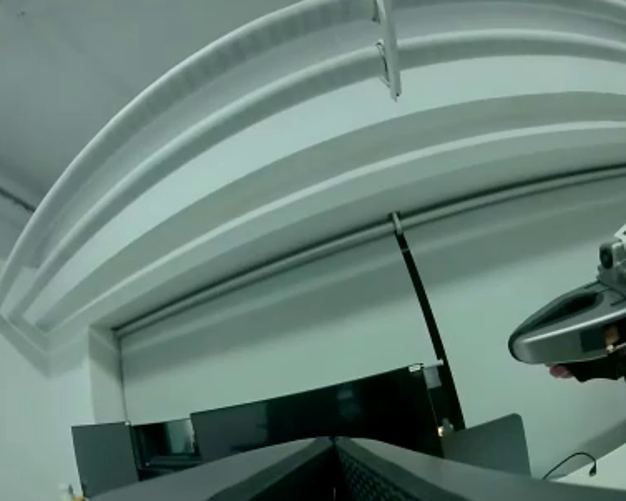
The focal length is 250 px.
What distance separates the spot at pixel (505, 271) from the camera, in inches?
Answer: 32.9 inches
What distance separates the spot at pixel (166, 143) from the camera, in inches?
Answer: 33.7 inches
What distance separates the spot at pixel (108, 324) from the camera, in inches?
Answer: 52.7 inches
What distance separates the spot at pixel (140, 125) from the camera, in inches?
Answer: 28.0 inches
